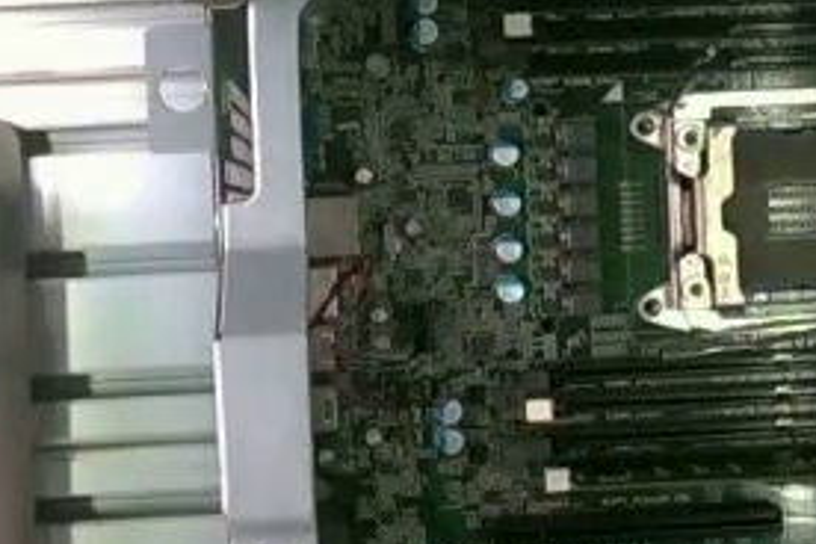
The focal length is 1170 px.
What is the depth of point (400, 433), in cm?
36.1
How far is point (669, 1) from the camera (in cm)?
35.6
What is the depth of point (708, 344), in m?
0.36
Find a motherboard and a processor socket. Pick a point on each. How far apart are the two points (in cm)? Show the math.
Motherboard: at (767, 311), depth ≈ 36.1 cm
Processor socket: at (799, 193), depth ≈ 36.0 cm
Gap across the image ≈ 3.8 cm
Depth gap = 36.1 - 36.0 = 0.1 cm
Straight-line distance = √(gap across the image² + depth gap²) = √(3.8² + 0.1²) = 3.8 cm
